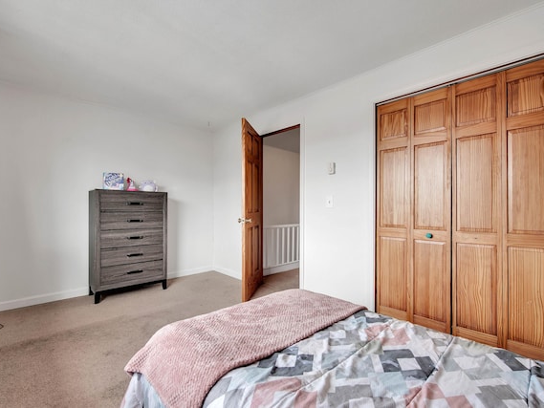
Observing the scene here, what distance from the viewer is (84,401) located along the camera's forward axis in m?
1.62

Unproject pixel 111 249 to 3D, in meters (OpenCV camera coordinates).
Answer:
(-1.86, 0.53, 3.33)

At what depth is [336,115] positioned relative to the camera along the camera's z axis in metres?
2.94

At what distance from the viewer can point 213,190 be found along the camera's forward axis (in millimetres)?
4734

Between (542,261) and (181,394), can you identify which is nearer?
(181,394)

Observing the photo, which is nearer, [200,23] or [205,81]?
[200,23]

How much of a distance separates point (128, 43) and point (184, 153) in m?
2.22

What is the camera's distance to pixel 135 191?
352 centimetres

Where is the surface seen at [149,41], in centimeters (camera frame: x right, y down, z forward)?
(-95, -126, 222)

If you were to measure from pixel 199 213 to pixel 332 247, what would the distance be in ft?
8.01

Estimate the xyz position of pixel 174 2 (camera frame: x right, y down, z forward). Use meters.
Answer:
(-0.61, -1.26, 1.79)

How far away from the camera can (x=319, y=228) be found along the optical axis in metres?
3.08

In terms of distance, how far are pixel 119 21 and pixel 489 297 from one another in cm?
323

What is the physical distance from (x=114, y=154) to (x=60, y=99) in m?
0.80

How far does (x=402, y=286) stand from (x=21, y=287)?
3904 mm

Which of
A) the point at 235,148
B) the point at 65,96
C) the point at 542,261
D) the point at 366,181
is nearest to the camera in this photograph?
the point at 542,261

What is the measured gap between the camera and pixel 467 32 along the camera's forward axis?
207 centimetres

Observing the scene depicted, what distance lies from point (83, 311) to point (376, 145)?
3.35 m

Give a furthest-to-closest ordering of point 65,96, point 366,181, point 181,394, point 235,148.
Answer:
point 235,148
point 65,96
point 366,181
point 181,394

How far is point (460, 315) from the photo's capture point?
211 centimetres

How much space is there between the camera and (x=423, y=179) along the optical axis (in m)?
2.33

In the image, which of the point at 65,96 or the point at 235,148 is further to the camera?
the point at 235,148

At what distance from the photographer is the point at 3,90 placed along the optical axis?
3.01 meters
